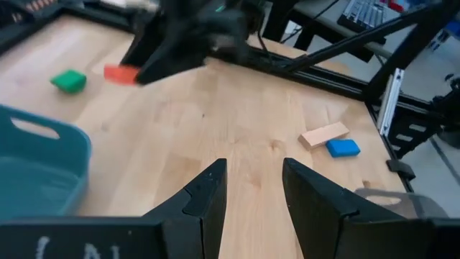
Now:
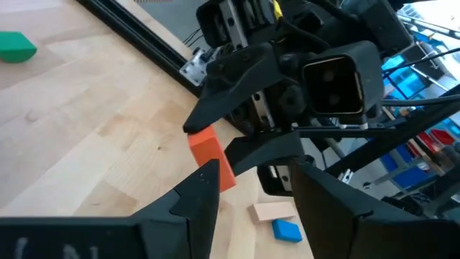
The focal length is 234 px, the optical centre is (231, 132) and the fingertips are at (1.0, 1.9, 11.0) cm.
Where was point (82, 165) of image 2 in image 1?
[151, 148]
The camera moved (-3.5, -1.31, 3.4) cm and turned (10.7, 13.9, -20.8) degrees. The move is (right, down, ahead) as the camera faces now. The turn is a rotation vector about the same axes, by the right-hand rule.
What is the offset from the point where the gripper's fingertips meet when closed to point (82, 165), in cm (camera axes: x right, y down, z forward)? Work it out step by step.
Match in image 1: (151, 148)
Lens distortion: small
Without the rotation = (151, 148) rotated by (-10.7, -13.9, 20.8) degrees = (70, 151)
Shift in y = 151 − 165 = -14 px
Pixels from centre = 151 − 132 = 19 px
Depth = (focal length × move down − pixels from centre × move ahead) / shift = (234 × (-1.31) − 19 × 3.4) / (-14) = (-306.54 − 64.6) / (-14) = -371.14 / (-14) = 26.5 cm
Right of the camera ≈ -17.1 cm
Down from the camera ≈ 3.8 cm
From the fingertips = (right, down, depth) − fingertips = (-17.1, 3.8, 26.5) − (1.0, 1.9, 11.0) = (-18.1, 1.9, 15.5) cm
Between the fingers? no
